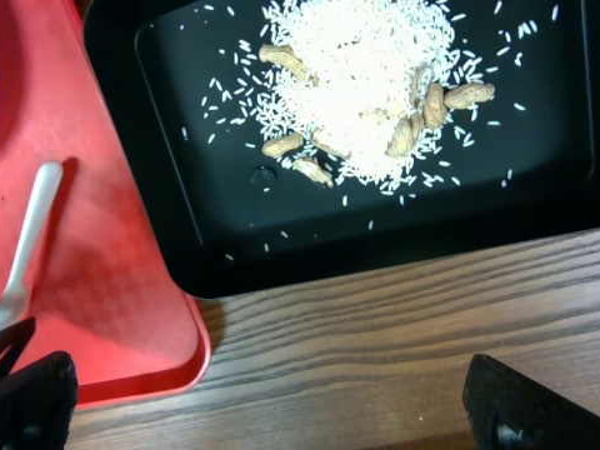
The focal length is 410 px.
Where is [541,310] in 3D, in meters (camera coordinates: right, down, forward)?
(0.156, 0.055, 0.273)

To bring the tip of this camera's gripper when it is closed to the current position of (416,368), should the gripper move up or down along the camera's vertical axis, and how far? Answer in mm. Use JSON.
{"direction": "down", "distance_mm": 68}

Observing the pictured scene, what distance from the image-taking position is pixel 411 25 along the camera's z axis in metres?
0.228

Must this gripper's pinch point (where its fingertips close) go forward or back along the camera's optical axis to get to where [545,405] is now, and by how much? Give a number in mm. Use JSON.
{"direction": "back", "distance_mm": 22}

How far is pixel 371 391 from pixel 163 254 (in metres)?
0.184

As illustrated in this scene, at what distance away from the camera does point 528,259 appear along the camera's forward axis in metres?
0.264

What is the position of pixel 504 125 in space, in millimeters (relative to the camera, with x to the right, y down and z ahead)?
(117, -57, 241)

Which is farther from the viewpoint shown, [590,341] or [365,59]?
[590,341]

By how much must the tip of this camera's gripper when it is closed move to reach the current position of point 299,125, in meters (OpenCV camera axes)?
(0.007, -0.096, 0.156)

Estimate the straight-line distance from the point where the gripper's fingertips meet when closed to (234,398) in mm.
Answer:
257

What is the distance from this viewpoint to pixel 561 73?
0.754 ft

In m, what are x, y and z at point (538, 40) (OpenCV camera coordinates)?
(0.128, -0.099, 0.226)

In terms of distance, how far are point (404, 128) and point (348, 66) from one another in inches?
1.90

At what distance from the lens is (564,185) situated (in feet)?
0.813

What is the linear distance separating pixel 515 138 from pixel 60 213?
0.311 m

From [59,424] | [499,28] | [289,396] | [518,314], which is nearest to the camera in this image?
[59,424]

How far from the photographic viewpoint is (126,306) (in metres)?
0.309

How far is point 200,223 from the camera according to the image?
281 millimetres

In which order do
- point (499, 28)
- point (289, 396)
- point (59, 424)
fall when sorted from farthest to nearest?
point (289, 396) > point (499, 28) > point (59, 424)

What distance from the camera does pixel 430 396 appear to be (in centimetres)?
30.2

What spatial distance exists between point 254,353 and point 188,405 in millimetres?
82

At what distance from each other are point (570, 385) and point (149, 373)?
12.22 inches

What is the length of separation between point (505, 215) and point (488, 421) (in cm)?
18.9

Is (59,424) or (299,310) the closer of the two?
(59,424)

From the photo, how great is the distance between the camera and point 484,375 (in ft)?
0.297

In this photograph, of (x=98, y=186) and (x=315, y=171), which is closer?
(x=315, y=171)

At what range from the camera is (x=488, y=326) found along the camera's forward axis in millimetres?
281
